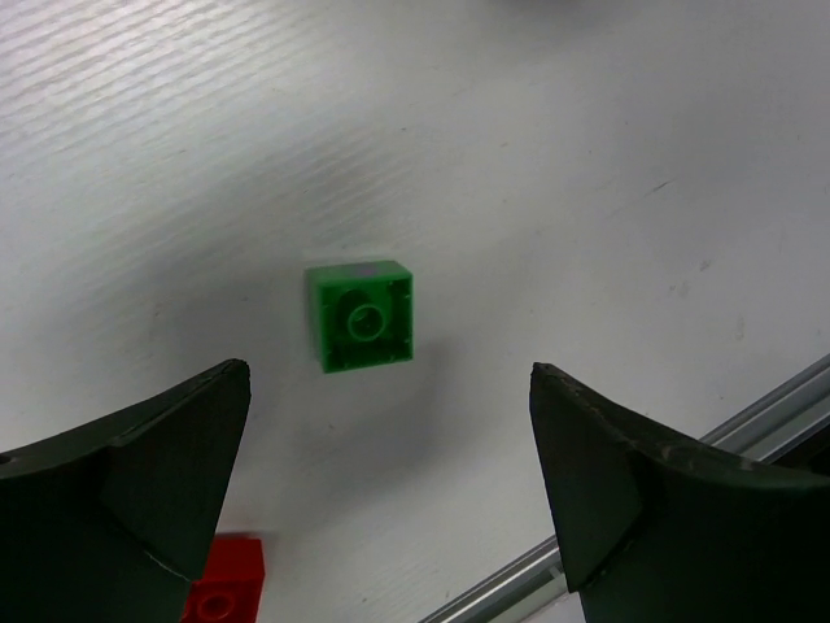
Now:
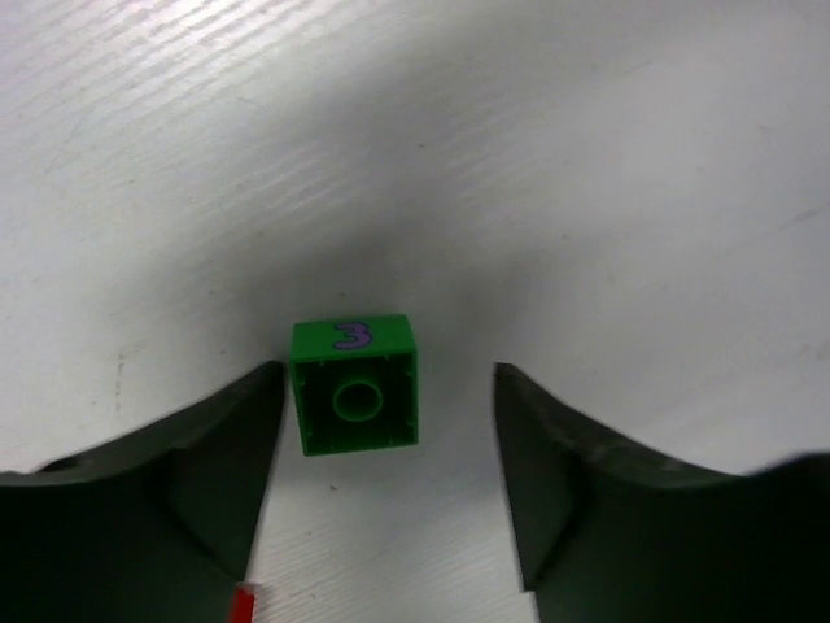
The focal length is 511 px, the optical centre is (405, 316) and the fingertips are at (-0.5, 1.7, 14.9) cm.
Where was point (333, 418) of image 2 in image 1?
[348, 338]
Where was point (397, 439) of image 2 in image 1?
[396, 355]
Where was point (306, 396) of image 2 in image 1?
[327, 318]
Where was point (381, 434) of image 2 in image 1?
[383, 352]
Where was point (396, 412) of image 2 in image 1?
[394, 332]
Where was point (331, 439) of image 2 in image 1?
[345, 358]
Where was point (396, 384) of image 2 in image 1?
[395, 309]
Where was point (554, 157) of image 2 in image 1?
[491, 140]
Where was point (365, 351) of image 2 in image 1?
[374, 278]
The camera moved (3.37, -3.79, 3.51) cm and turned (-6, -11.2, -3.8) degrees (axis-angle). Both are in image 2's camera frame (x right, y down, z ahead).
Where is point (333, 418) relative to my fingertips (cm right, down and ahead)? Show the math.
Match in image 1: (348, 338)
Lens distortion: small
Without the rotation = (348, 338) rotated by (6, 11.2, 3.8) degrees = (449, 284)
Disparity in y = 284 - 418 = -134 px
Pixels from centre = 284 - 316 = -32 px
Depth = (focal length · move down - pixels from centre · move ahead) / disparity = (511 · (-3.79) - (-32) · 3.51) / (-134) = (-1936.69 - (-112.32)) / (-134) = -1824.37 / (-134) = 13.6 cm
Right of the camera = (x - centre x) · depth / focal length = (333 - 405) · 13.6 / 511 = -1.9 cm
Down from the camera = (y - centre y) · depth / focal length = (418 - 316) · 13.6 / 511 = 2.7 cm
From the fingertips = (right, down, depth) - fingertips = (-1.9, 2.7, 13.6) - (-0.5, 1.7, 14.9) = (-1.4, 1.0, -1.3) cm
Between the fingers? yes
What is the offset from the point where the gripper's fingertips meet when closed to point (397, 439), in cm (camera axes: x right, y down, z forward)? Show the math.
Match in image 1: (396, 355)
Lens distortion: small
Without the rotation = (396, 355) rotated by (6, 11.2, 3.8) degrees = (496, 304)
Disparity in y = 304 - 439 = -135 px
Pixels from centre = 304 - 316 = -12 px
Depth = (focal length · move down - pixels from centre · move ahead) / disparity = (511 · (-3.79) - (-12) · 3.51) / (-135) = (-1936.69 - (-42.12)) / (-135) = -1894.57 / (-135) = 14.0 cm
Right of the camera = (x - centre x) · depth / focal length = (397 - 405) · 14.0 / 511 = -0.2 cm
Down from the camera = (y - centre y) · depth / focal length = (439 - 316) · 14.0 / 511 = 3.4 cm
From the fingertips = (right, down, depth) - fingertips = (-0.2, 3.4, 14.0) - (-0.5, 1.7, 14.9) = (0.3, 1.7, -0.9) cm
Between the fingers? yes
